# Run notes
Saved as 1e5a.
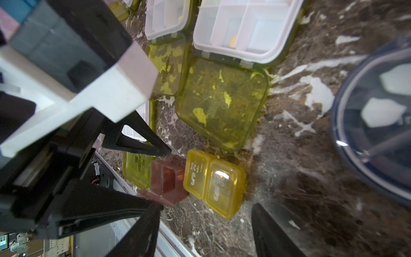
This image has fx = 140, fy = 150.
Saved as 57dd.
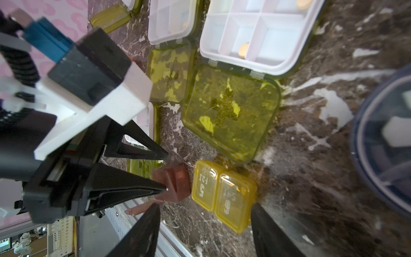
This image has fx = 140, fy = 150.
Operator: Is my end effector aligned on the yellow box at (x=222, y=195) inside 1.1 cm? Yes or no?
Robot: no
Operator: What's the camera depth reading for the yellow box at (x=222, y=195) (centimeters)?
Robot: 12.3 cm
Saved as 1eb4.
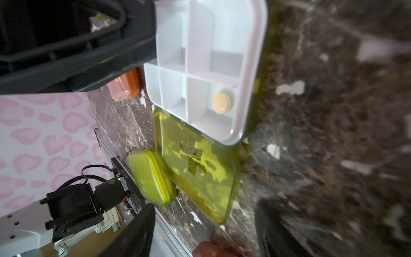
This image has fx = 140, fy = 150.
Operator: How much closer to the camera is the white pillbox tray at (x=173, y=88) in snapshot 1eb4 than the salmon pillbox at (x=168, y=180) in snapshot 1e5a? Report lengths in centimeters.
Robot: 8.3 cm
